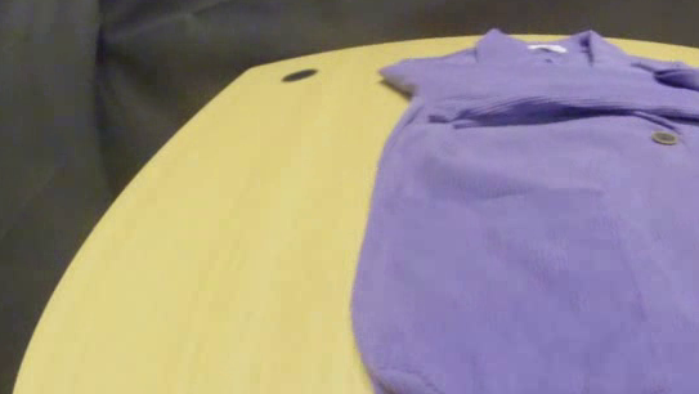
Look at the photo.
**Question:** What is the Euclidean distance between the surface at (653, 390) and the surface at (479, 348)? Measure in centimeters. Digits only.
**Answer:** 8

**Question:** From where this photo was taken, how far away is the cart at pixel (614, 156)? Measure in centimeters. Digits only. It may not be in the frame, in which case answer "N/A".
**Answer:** N/A

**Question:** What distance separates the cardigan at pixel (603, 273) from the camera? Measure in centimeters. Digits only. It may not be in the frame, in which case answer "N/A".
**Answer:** 18

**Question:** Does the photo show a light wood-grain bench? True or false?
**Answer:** true

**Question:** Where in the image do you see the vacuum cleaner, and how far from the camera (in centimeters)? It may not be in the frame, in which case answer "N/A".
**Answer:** N/A

